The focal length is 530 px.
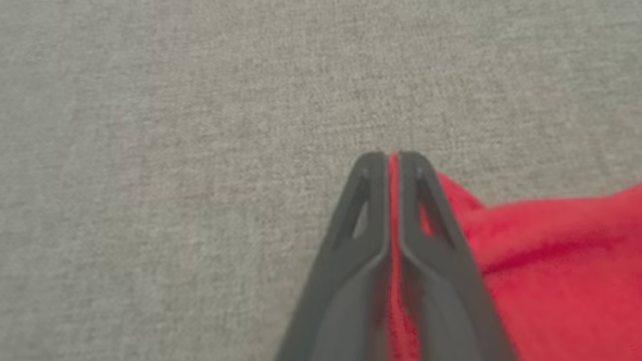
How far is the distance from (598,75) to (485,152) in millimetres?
37

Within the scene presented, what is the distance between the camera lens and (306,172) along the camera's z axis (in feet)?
0.392

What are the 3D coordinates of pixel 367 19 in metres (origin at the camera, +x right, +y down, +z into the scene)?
(0.013, -0.045, 0.146)

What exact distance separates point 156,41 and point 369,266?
0.350ft

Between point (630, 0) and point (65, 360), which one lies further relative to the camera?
point (630, 0)

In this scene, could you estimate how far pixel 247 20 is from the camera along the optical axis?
0.156m

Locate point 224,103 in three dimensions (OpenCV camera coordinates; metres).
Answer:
(-0.024, -0.019, 0.136)

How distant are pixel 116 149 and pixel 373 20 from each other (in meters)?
0.073

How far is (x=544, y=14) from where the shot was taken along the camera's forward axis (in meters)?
0.135

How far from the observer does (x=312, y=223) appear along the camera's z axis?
0.112 m

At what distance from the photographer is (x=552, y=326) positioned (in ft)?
0.294

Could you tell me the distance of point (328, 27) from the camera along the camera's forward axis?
147 millimetres

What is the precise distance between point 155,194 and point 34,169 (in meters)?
0.033

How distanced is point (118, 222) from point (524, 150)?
8.7cm

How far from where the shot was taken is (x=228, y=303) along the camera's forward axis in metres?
0.107

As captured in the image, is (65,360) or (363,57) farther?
(363,57)

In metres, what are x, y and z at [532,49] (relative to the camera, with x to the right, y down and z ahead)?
(0.054, -0.033, 0.129)

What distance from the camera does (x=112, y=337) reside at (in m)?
0.108

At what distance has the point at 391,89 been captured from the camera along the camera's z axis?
129mm

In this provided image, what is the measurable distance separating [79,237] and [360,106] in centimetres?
6.5
